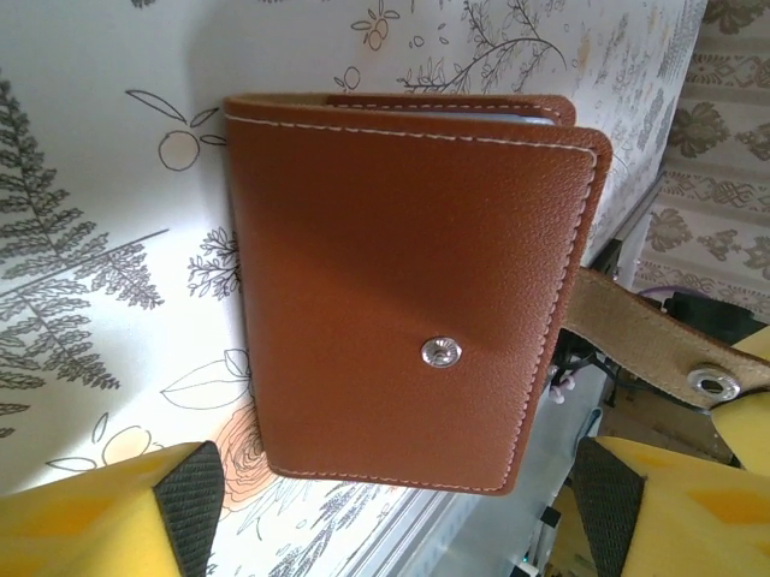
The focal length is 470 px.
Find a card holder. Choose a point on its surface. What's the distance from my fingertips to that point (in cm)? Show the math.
Where the fingertips would meet: pixel (398, 460), depth ~ 9.4 cm
Card holder: pixel (397, 289), depth ~ 10.2 cm
Ahead = object depth - fingertip depth = 10.2 - 9.4 = 0.8 cm
Right of the fingertips ~ 0.0 cm
Down from the fingertips ~ -3.4 cm
Distance = sqrt(ahead**2 + right**2 + down**2) = sqrt(0.8**2 + 0.0**2 + (-3.4)**2) = 3.5 cm
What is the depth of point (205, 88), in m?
0.092
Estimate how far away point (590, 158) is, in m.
0.084
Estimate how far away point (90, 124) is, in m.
0.079
